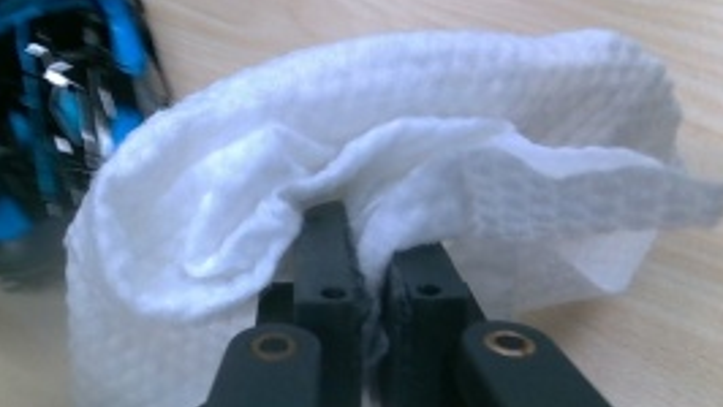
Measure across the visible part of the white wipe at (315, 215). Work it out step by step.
Physical size ≈ 11.2 cm
Edge pixels: (69, 291), (675, 105)
Apparent size = √((675 - 69)² + (291 - 105)²) = 634 px
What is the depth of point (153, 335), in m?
0.098
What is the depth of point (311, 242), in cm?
8.2
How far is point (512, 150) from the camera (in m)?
0.088
